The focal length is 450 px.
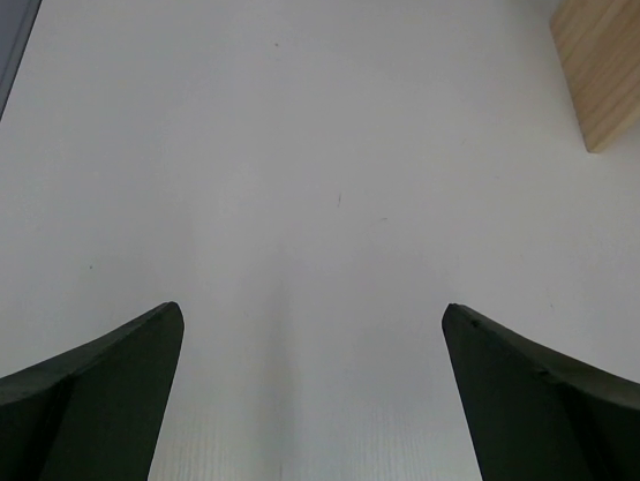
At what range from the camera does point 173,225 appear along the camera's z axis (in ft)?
1.339

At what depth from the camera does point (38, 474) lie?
72 mm

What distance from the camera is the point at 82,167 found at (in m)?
0.426

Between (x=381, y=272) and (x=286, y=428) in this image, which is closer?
(x=286, y=428)

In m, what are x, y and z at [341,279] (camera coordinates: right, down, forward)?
(0.019, 0.035, 0.398)

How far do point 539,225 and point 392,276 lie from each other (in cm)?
16.2

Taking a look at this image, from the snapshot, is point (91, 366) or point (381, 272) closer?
point (91, 366)

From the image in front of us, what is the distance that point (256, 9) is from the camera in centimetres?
53.8

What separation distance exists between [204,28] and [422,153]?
286 mm

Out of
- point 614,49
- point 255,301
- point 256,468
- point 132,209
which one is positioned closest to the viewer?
point 256,468

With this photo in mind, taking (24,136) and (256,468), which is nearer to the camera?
(256,468)

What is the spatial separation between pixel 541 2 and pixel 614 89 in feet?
0.668

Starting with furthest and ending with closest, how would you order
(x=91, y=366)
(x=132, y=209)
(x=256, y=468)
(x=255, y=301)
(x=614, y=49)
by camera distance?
(x=614, y=49), (x=132, y=209), (x=255, y=301), (x=256, y=468), (x=91, y=366)

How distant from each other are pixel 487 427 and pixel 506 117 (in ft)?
1.498

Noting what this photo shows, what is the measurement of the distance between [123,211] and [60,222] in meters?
0.055

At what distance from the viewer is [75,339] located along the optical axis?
1.174 ft

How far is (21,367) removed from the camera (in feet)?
1.134

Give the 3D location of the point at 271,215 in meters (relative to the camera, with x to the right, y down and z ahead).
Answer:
(-0.045, -0.023, 0.421)

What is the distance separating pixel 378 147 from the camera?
1.526 ft

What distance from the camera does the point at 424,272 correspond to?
0.408 m

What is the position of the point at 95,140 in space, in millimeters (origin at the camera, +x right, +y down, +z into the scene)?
(-220, -98, 441)

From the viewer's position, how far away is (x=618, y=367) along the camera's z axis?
1.259 ft

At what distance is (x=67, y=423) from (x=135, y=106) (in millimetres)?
442
